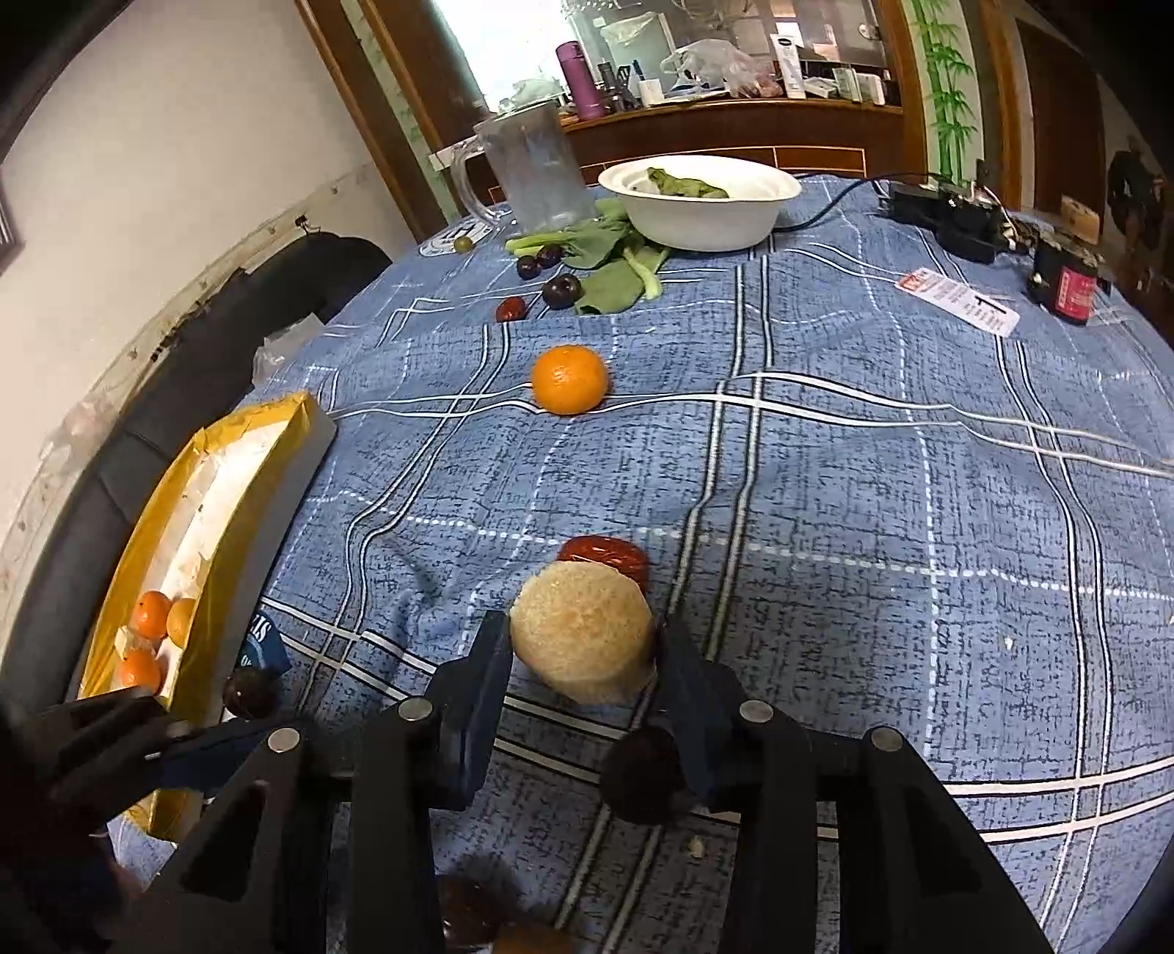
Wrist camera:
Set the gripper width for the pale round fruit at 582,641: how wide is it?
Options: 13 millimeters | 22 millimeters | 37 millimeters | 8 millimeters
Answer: 37 millimeters
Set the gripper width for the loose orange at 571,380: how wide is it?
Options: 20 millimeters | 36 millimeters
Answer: 36 millimeters
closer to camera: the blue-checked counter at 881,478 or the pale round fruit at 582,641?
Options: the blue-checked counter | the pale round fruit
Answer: the pale round fruit
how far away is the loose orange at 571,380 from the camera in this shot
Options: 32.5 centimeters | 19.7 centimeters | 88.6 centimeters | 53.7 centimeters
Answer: 19.7 centimeters
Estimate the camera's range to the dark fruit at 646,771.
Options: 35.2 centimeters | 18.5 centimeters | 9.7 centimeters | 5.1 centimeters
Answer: 9.7 centimeters
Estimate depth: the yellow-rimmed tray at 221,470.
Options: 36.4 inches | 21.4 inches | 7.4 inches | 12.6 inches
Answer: 12.6 inches
